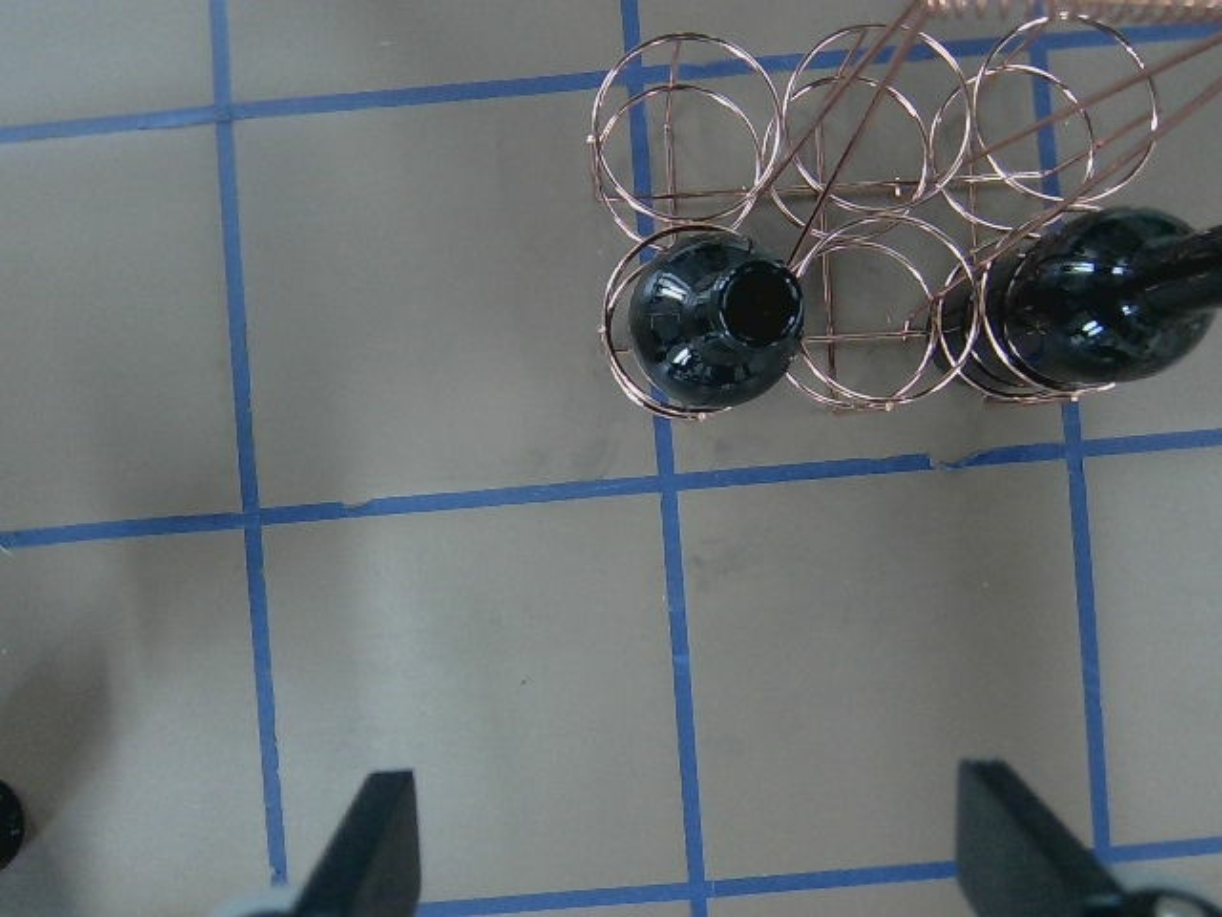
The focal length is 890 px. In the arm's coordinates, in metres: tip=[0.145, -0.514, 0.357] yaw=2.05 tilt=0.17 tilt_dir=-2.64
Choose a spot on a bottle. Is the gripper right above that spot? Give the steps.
Bottle: pixel (715, 310)
Where the gripper would land: (642, 594)
Offset right in the picture ≈ 0.019 m
Offset up in the picture ≈ 0.108 m
Picture right, in the arm's axes = (cos(yaw), sin(yaw)) = (cos(2.05), sin(2.05)) = (-0.461, 0.887)
Picture up, in the arm's axes = (-sin(yaw), cos(yaw)) = (-0.887, -0.461)
Move = offset right * picture right + offset up * picture up = 0.019 * (-0.461, 0.887) + 0.108 * (-0.887, -0.461) = (-0.105, -0.033) m
New position = tip + move = (0.145, -0.514) + (-0.105, -0.033) = (0.040, -0.547) m
Distance to move = sqrt((-0.105)^2 + (-0.033)^2) = 0.110 m
Lined up (within 0.02 m)? 0.110 >= 0.02, so no
